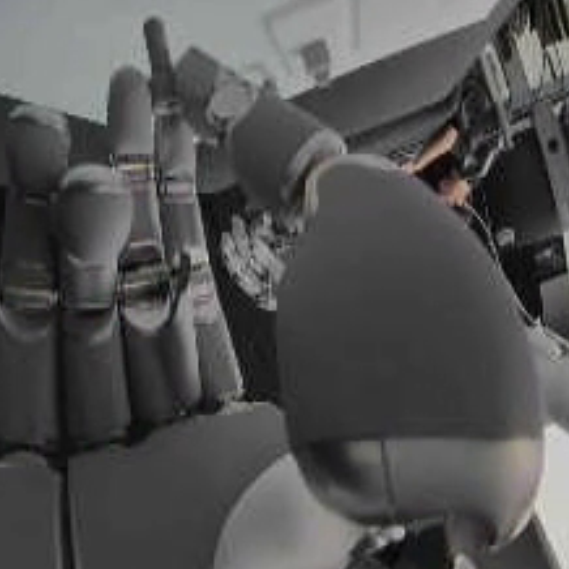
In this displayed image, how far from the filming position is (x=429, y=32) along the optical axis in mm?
313

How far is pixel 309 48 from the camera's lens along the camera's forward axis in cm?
25.3

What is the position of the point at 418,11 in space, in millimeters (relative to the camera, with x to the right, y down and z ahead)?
(125, -187, 259)

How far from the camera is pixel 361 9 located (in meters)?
0.228

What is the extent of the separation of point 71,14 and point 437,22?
326mm

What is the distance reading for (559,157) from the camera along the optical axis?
0.925 meters

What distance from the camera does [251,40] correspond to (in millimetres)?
226

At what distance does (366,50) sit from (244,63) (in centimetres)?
13.7

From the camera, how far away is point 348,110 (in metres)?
0.531

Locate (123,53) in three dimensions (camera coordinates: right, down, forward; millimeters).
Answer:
(-98, -112, 179)

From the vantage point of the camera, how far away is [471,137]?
1.227 metres

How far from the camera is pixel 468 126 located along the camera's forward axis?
1.238 m

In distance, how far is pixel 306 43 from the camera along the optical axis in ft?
0.827

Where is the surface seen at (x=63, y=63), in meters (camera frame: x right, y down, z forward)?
(-0.131, -0.102, 0.162)
